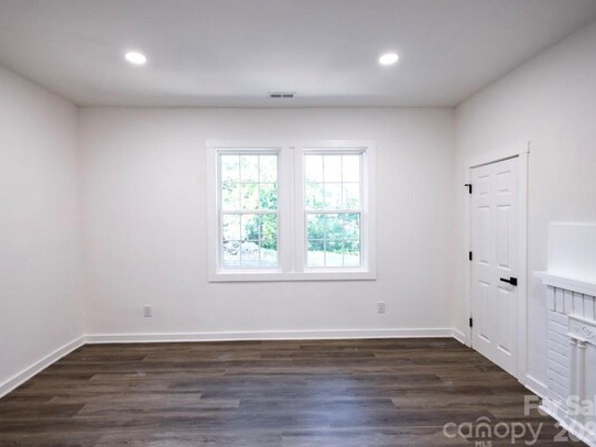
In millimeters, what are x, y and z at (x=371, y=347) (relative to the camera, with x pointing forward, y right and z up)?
(3314, 792, -1342)

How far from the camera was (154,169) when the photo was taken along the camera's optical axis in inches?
133

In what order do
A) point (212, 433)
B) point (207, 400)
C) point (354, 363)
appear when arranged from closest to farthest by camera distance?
point (212, 433) < point (207, 400) < point (354, 363)

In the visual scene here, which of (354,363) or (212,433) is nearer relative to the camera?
(212,433)

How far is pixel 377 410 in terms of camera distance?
2.22 m

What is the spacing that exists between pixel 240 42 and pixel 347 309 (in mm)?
2871

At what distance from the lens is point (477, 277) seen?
127 inches

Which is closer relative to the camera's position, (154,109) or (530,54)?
(530,54)

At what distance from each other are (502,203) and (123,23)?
3.30 metres

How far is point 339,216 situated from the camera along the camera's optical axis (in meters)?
3.66

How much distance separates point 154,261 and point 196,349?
1.09 metres

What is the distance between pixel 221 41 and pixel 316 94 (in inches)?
48.1

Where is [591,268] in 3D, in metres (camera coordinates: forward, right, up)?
(2.04, 1.88, -0.29)

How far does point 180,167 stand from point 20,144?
1.38 meters

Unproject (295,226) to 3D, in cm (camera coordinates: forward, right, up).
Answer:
(353, -3, -3)

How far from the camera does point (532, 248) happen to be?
2505mm

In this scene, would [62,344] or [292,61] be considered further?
[62,344]

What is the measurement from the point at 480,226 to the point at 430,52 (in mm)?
1760

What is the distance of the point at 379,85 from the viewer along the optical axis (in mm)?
2954

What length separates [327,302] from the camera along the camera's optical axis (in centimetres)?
355

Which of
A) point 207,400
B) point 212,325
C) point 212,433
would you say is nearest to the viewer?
point 212,433

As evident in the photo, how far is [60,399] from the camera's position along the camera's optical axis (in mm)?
2303

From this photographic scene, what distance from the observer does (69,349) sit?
3135mm
